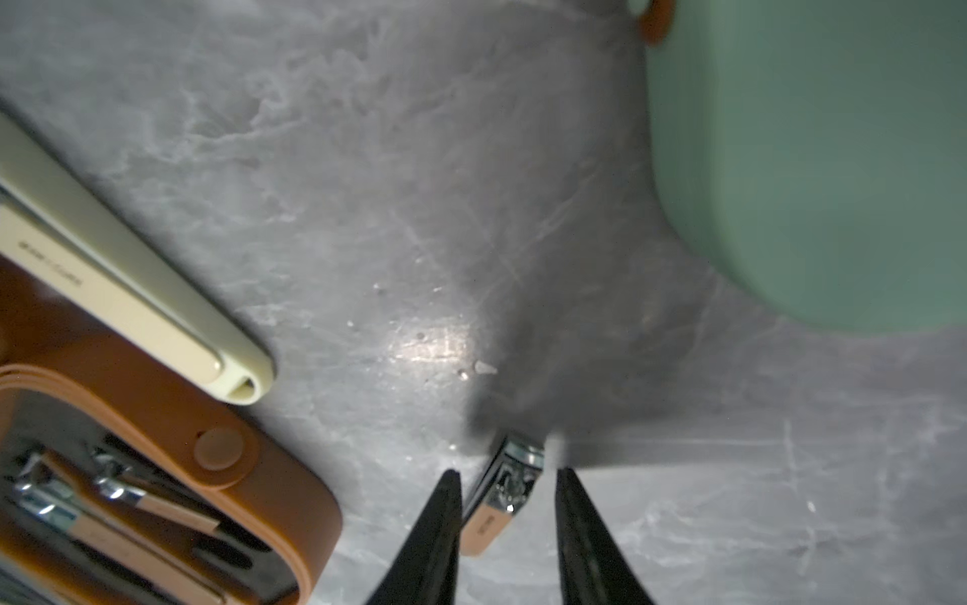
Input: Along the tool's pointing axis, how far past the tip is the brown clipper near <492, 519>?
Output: 0.6 cm more.
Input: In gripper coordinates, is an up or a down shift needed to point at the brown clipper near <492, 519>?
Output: Move the gripper down.
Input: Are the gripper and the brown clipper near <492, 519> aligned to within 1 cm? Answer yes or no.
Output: no
